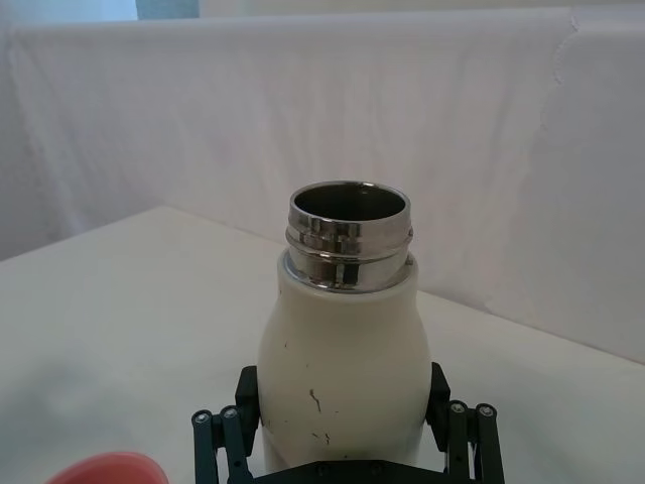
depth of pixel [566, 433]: 30.9 cm
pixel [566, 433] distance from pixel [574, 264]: 15.1 cm
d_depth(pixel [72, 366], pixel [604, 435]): 6.3 cm
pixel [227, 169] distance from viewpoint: 58.5 cm
